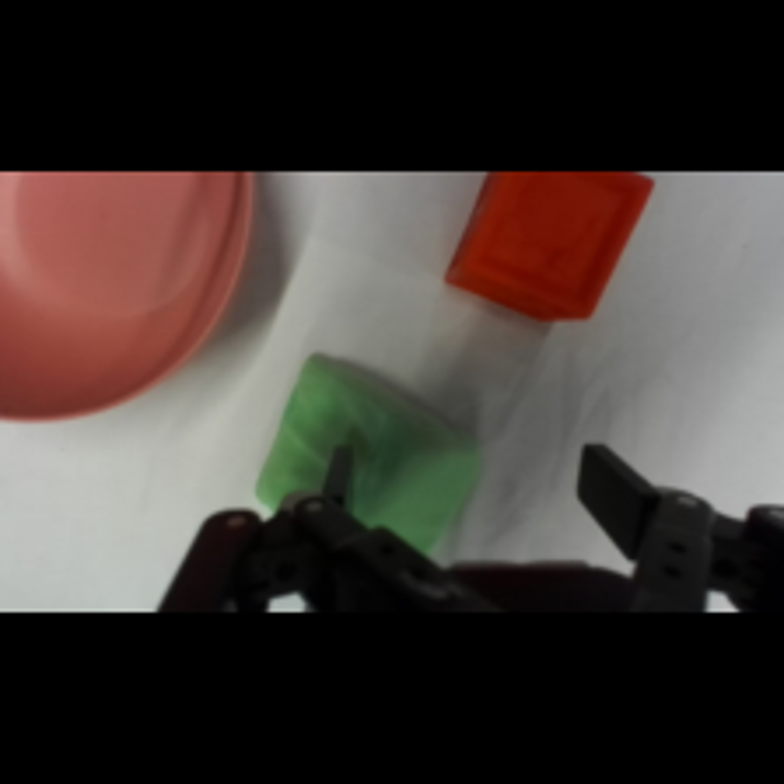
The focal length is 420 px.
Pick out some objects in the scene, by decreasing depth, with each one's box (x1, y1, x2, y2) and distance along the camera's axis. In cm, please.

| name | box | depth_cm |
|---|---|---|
| pink plate | [0, 172, 252, 420] | 20.9 |
| green cloth | [259, 357, 480, 553] | 18.9 |
| red plastic cube | [448, 172, 654, 322] | 16.3 |

